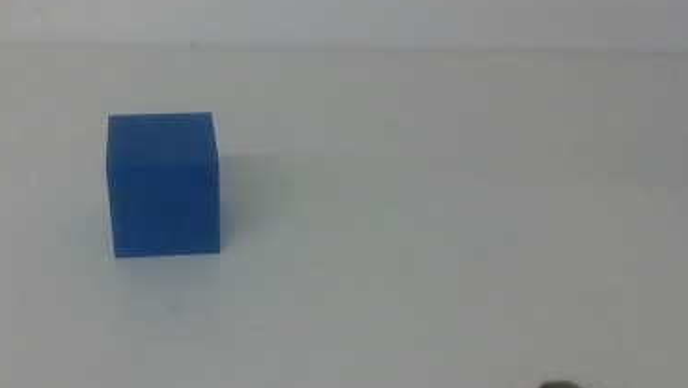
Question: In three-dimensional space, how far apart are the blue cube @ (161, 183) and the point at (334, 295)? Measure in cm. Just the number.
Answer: 9.3

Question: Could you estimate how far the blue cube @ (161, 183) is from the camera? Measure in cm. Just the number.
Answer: 37.2

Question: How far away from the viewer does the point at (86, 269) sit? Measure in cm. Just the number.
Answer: 38.5

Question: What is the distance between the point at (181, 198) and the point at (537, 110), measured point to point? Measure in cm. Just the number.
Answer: 27.2

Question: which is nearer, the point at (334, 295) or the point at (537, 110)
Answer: point at (334, 295)

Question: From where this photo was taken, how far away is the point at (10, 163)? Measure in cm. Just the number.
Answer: 46.4

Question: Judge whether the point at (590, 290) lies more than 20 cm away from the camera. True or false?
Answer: True

